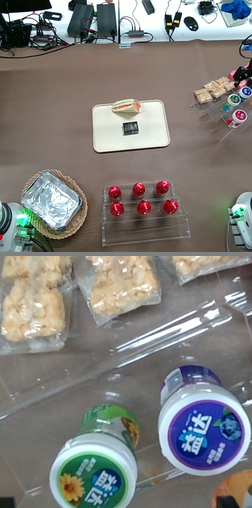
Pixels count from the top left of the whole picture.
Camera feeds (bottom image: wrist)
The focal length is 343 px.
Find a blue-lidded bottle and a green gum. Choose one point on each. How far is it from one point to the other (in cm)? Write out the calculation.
Blue-lidded bottle: at (202, 424), depth ≈ 19.9 cm
Green gum: at (97, 472), depth ≈ 21.3 cm
Offset across the image ≈ 7.1 cm
Depth offset = 21.3 − 19.9 = 1.4 cm
Total distance = √(offset across the image² + depth offset²) = √(7.1² + 1.4²) = 7.2 cm
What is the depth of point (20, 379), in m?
0.379
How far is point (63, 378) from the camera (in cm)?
37.2
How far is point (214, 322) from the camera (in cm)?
35.0
